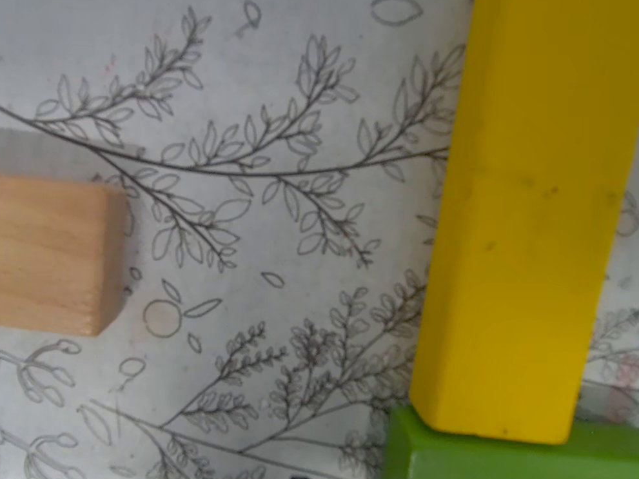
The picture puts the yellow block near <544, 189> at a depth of 0.091m.
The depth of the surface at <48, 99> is 0.088m.
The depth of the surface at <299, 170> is 0.098m.
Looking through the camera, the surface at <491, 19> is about 0.089m away.
